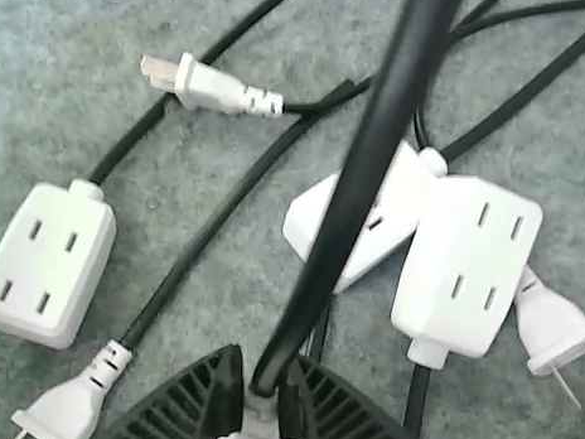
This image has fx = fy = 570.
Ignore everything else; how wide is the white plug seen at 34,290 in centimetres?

3.3 cm.

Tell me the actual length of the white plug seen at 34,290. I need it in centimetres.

5.8 cm.

